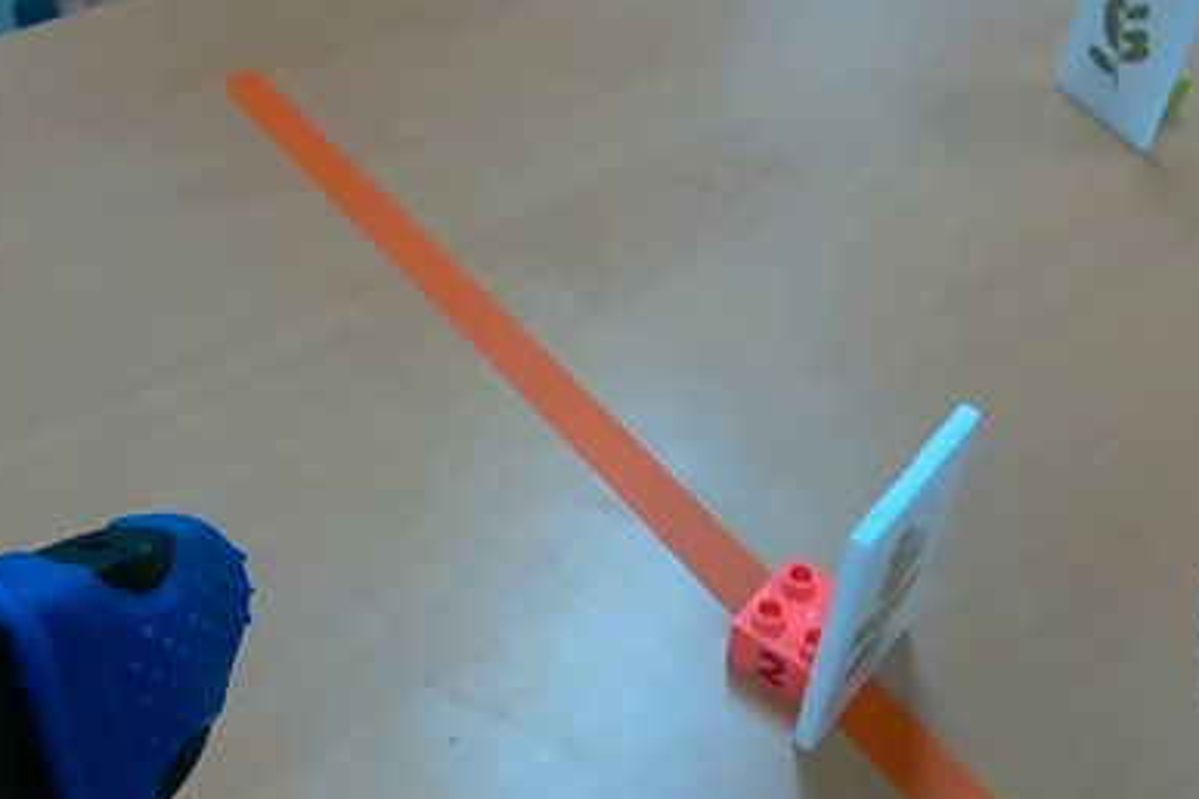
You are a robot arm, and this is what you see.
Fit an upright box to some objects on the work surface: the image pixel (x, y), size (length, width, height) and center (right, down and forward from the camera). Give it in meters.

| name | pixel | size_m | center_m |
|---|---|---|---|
| white tile | [878, 589] | [0.062, 0.013, 0.091] | [0.072, 0.056, 0.315] |

